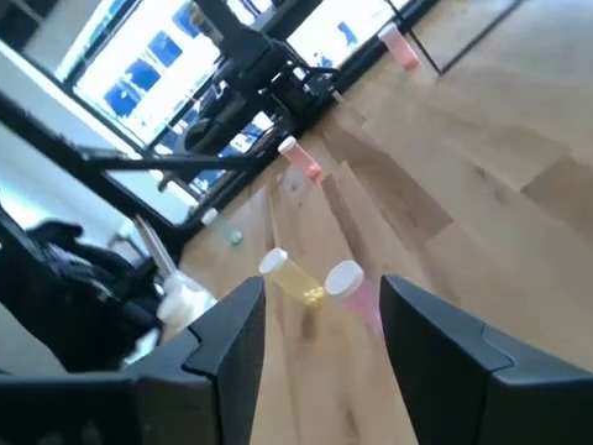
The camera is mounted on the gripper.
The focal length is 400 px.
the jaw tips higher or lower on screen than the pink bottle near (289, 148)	lower
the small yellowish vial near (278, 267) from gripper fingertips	23.0 cm
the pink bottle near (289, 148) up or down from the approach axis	down
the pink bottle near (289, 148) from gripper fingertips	44.3 cm
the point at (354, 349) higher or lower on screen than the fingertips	lower
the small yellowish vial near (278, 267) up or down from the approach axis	down
